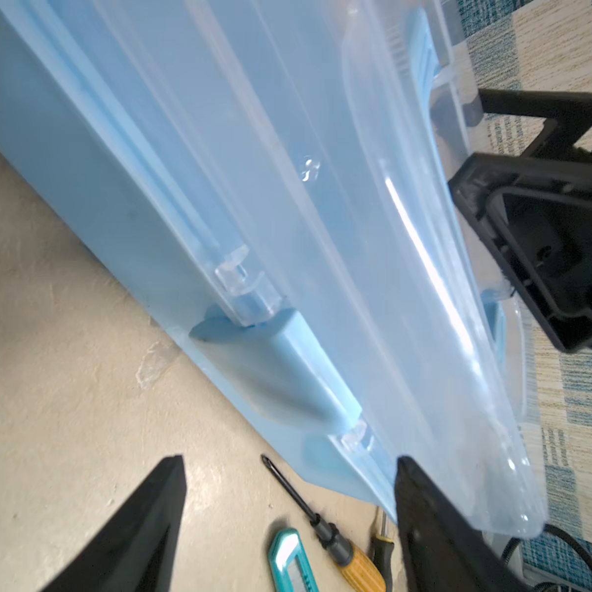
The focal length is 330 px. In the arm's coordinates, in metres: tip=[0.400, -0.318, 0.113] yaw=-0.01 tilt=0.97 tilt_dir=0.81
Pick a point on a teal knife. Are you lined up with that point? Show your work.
Teal knife: at (289, 564)
Going straight down, the gripper lands at: (143, 426)
Offset right in the image ≈ 0.102 m
Offset up in the image ≈ -0.093 m
Image right, in the arm's axes = (cos(yaw), sin(yaw)) = (cos(-0.01), sin(-0.01)) = (1.000, -0.010)
Image up, in the arm's axes = (-sin(yaw), cos(yaw)) = (0.010, 1.000)
Move = offset right × image right + offset up × image up = 0.102 × (1.000, -0.010) + (-0.093) × (0.010, 1.000) = (0.101, -0.094) m
New position = tip + move = (0.400, -0.318) + (0.101, -0.094) = (0.501, -0.412) m
Distance to move = √(0.101² + (-0.094)²) = 0.138 m
Lined up (within 0.02 m)? 0.138 ≥ 0.02, so no
